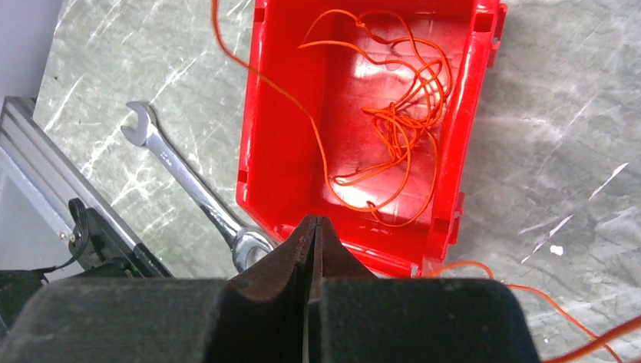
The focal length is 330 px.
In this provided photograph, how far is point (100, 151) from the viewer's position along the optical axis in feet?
1.235

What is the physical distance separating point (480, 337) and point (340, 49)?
235 millimetres

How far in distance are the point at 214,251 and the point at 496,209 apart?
0.809 feet

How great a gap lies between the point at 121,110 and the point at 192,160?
0.109m

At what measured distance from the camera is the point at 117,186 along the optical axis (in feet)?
1.218

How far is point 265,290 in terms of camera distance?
0.220ft

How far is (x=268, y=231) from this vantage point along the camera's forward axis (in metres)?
0.221

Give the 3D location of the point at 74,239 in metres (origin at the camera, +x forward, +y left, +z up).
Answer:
(0.384, 0.281, -0.066)

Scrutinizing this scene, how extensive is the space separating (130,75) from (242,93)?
143 mm

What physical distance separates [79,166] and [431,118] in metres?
0.402

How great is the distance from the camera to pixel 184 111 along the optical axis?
0.315 m

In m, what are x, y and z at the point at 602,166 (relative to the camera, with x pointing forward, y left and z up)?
(0.185, -0.162, 0.008)

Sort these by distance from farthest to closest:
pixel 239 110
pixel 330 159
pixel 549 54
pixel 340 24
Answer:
pixel 239 110, pixel 330 159, pixel 340 24, pixel 549 54

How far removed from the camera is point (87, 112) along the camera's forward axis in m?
0.377

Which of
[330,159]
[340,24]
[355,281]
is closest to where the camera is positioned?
[355,281]

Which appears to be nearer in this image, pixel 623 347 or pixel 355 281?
pixel 355 281

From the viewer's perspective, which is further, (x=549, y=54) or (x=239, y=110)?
(x=239, y=110)

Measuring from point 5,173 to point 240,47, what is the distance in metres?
0.418

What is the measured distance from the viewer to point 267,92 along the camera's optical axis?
0.620ft

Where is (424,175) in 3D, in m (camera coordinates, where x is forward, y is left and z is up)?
(0.226, -0.071, 0.004)

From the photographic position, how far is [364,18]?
229 mm

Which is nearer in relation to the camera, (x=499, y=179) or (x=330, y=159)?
(x=499, y=179)

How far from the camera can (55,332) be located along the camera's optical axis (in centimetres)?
3.1
